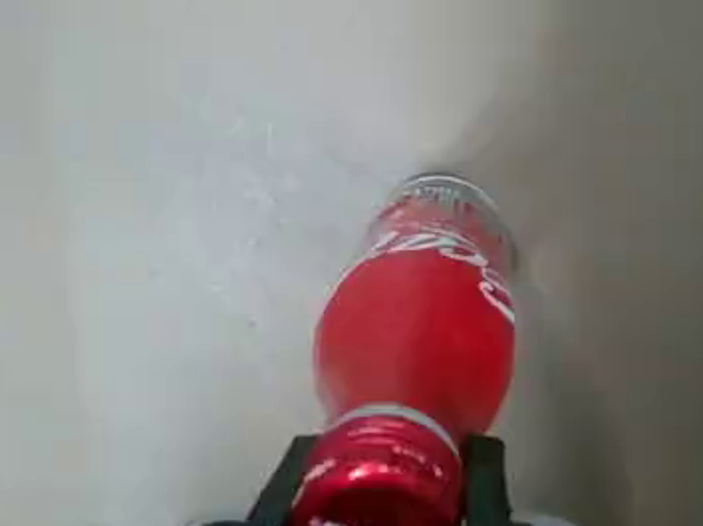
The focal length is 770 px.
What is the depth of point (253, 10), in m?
0.285
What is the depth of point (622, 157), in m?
0.282
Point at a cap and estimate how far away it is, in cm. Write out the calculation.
Pixel: (376, 521)
Opposite edges: (292, 508), (459, 508)
Size in pixels = 459 - 292 = 167 px
Actual size ≈ 2.6 cm
Distance = focal length × actual size / size in pixels = 770 × 2.6 / 167 = 12.0 cm
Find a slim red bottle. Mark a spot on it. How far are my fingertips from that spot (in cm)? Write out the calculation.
Where the fingertips would meet: at (397, 479), depth ≈ 15.6 cm
Slim red bottle: at (416, 332), depth ≈ 16.4 cm
Forward = object depth - fingertip depth = 16.4 - 15.6 = 0.8 cm
Right of the fingertips ≈ 0.4 cm
Down from the fingertips ≈ -2.9 cm
Straight-line distance = √(forward² + right² + down²) = √(0.8² + 0.4² + (-2.9)²) = 3.0 cm
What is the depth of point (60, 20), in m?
0.295
